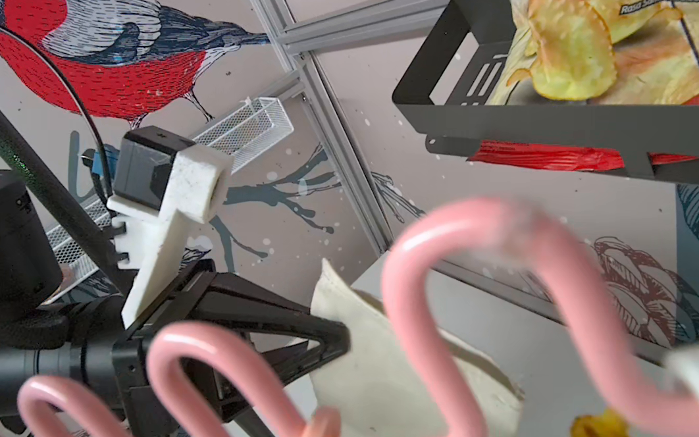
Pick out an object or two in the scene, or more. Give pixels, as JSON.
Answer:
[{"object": "thin pink arched plastic hanger", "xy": [456, 222]}]

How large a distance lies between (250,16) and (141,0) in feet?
0.526

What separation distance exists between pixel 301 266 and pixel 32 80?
49.7cm

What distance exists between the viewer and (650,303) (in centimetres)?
51.7

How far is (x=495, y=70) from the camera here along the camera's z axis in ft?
1.328

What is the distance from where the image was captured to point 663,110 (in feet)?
0.697

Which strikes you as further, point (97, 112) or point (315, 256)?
point (315, 256)

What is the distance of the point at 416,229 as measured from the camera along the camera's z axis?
6.9 cm

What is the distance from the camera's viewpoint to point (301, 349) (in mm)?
257

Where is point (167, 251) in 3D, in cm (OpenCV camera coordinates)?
(-9.0, 1.6, 22.3)

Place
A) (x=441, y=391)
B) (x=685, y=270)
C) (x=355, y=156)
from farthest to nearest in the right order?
(x=355, y=156) → (x=685, y=270) → (x=441, y=391)

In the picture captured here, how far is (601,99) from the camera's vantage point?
252 millimetres

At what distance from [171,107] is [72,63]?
13.4cm

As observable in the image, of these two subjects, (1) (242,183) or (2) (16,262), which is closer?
(2) (16,262)

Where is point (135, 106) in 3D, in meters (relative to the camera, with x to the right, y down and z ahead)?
(-0.317, -0.155, 0.673)

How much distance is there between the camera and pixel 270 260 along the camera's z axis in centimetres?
83.6

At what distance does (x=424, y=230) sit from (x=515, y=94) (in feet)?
0.841

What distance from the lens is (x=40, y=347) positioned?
0.231 m
